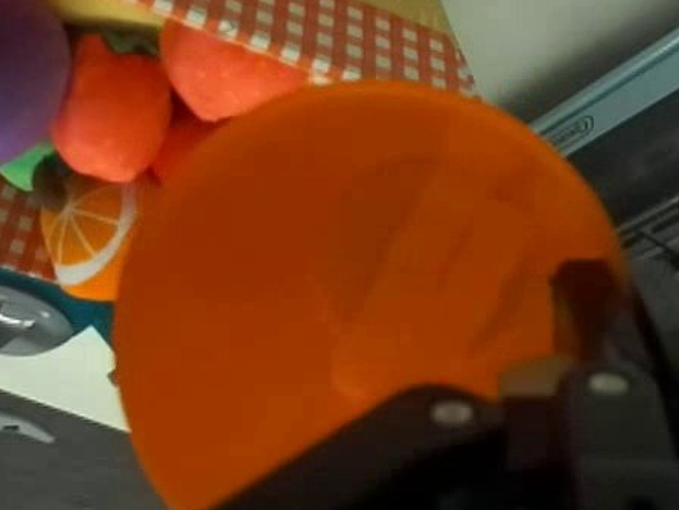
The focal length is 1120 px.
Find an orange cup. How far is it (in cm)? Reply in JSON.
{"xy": [363, 229], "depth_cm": 18.7}
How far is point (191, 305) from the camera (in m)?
0.18
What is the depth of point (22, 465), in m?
1.19
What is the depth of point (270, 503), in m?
0.10
